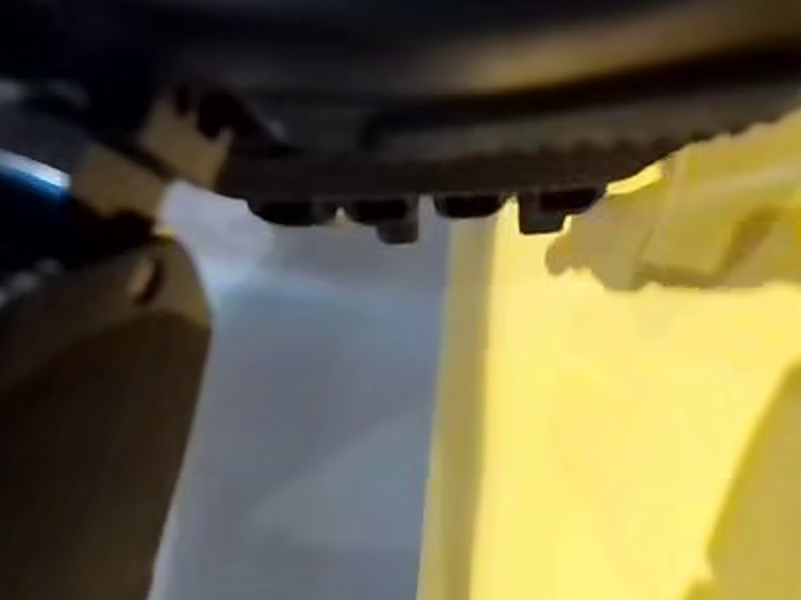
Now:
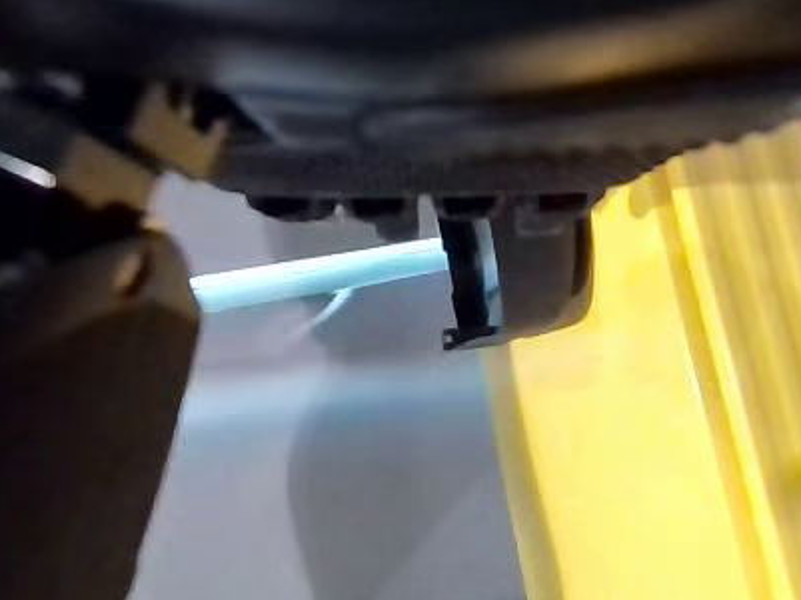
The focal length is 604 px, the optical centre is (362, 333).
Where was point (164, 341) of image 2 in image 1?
on the gripper
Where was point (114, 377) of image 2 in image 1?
on the gripper
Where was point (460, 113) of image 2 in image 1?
on the gripper
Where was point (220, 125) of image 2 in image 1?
on the gripper
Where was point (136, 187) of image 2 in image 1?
on the gripper
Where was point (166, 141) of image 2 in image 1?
on the gripper
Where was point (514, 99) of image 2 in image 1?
on the gripper
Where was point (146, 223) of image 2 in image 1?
on the gripper
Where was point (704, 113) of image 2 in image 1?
on the gripper
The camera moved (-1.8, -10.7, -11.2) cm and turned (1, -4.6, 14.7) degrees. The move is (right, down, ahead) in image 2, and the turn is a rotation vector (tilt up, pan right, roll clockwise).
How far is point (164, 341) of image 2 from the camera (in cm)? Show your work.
In image 1: it moves with the camera, so can't triangulate
Depth by eye: about 6.6 cm
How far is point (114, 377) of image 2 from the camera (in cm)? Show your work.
In image 1: it moves with the camera, so can't triangulate
Depth by eye: about 6.0 cm
